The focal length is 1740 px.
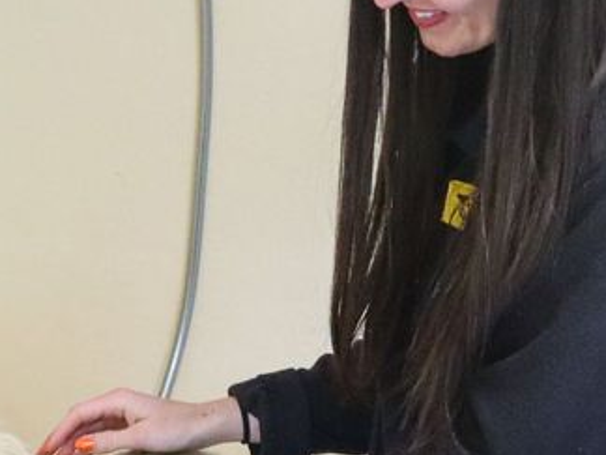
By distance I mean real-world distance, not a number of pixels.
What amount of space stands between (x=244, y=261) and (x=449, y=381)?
1.08m

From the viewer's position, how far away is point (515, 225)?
4.13ft

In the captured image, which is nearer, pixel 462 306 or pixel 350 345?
pixel 462 306

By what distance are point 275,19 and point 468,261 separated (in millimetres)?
1058

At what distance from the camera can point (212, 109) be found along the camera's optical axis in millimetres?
2334

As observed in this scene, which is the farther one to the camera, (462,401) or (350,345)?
(350,345)

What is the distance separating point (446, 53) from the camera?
4.60 ft

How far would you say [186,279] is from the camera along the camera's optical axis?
2.37 meters

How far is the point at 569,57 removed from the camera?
4.15ft

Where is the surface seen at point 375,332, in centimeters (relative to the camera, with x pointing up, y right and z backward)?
(-9, 6, -155)

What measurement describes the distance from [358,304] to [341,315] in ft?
0.08

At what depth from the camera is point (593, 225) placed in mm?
1225

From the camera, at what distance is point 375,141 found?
61.2 inches

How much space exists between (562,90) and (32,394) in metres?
1.37

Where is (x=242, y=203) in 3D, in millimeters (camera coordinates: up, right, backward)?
(33, -83, -2363)

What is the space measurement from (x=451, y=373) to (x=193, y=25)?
110cm

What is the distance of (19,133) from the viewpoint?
2.38m

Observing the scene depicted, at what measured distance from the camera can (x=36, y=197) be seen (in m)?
2.39

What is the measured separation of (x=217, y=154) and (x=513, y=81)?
3.66 ft

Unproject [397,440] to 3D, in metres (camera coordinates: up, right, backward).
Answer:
(-0.18, 0.08, -1.46)
